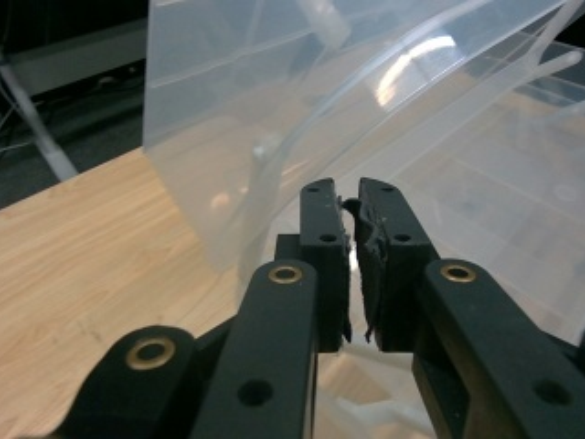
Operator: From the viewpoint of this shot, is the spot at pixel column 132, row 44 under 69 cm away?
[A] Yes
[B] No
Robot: B
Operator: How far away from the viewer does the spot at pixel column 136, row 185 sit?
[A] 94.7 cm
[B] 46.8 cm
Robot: B
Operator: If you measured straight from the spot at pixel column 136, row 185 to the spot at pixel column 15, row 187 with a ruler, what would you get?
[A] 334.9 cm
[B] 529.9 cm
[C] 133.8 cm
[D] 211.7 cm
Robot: C
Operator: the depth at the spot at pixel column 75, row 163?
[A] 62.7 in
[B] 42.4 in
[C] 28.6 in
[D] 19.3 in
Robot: A
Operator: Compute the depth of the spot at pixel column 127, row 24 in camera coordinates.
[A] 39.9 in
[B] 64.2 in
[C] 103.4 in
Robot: B
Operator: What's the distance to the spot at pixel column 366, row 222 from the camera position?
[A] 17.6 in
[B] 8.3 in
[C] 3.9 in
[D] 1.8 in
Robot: C
